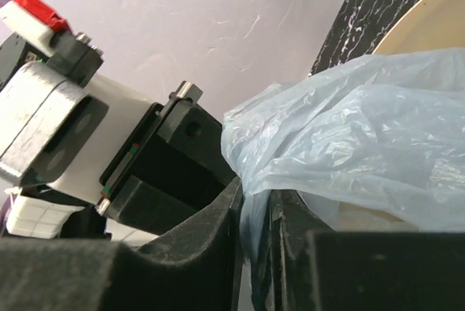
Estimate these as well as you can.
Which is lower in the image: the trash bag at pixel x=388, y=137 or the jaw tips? The jaw tips.
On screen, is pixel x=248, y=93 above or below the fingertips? Above.
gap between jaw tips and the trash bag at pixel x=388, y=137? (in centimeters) Approx. 5.7 centimeters.
